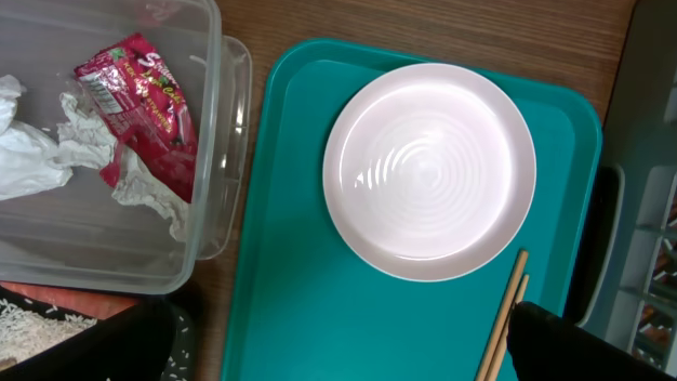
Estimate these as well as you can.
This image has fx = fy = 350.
Tell me how far it is between the surface at (208, 266) and the surface at (584, 355). Give it in mm. Reply in plain English.
Straight-line distance, the surface at (208, 266) to the surface at (584, 355): 303 millimetres.
How far does the camera sit from the surface at (669, 60) in mm? Answer in a sentence.
From the look of it, the surface at (669, 60) is 281 millimetres from the camera.
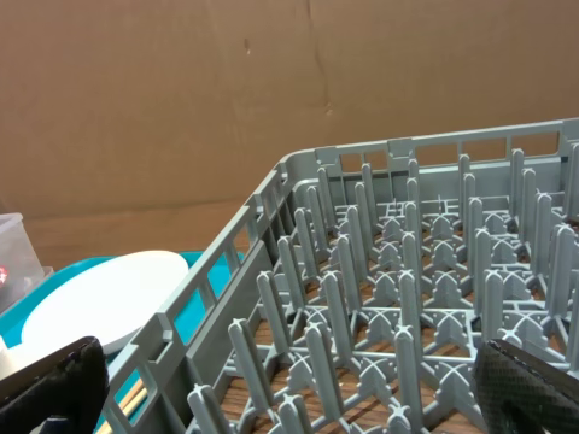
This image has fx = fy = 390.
Tell me how far it is between the surface at (334, 342) and the surface at (193, 72). Give it in mm. Reply in plain English.
Straight-line distance, the surface at (334, 342) to the surface at (193, 72): 491 millimetres.
How far does the camera sit from the surface at (193, 72) in mm? Answer in a sentence.
From the look of it, the surface at (193, 72) is 616 millimetres from the camera.
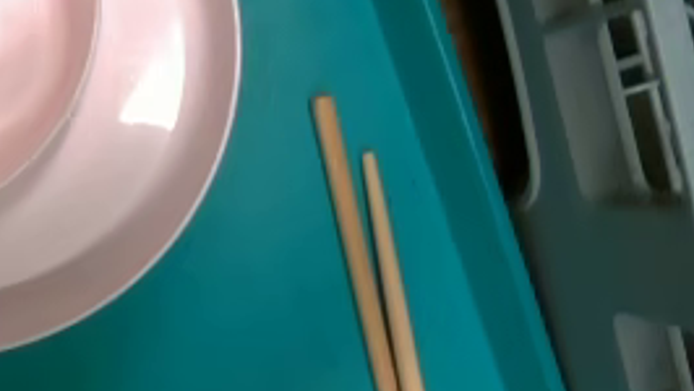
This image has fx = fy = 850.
Tell me how far it is between the surface at (387, 350) and the surface at (191, 63). Give it in mm. Reply in plain English.
Straight-line distance, the surface at (387, 350) to the surface at (191, 63): 116 millimetres.
How far does the camera sit from the surface at (653, 207) in mm? Answer in a sentence.
From the look of it, the surface at (653, 207) is 226 millimetres from the camera.
